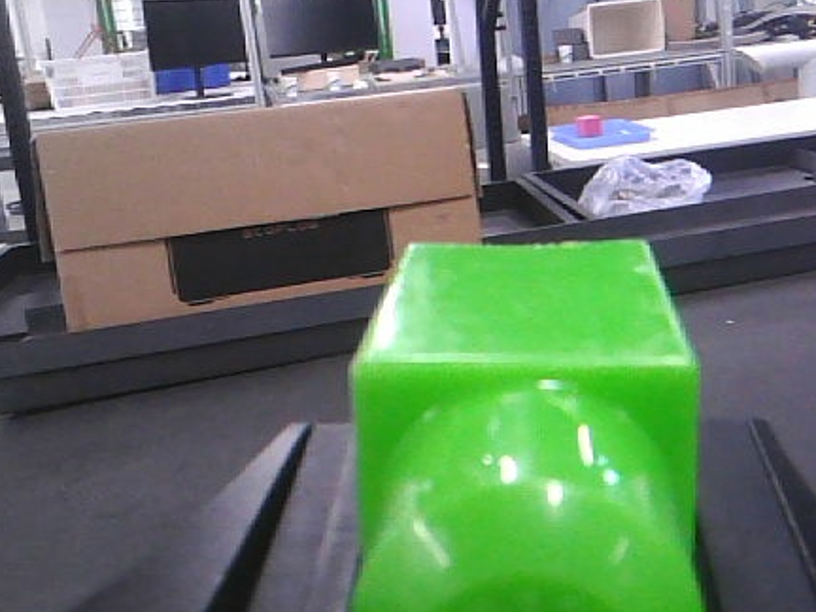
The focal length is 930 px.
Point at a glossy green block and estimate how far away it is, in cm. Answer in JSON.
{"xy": [524, 354], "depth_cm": 8.8}
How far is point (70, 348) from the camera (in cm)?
95.4
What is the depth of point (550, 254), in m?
0.115
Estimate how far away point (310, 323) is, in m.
1.014
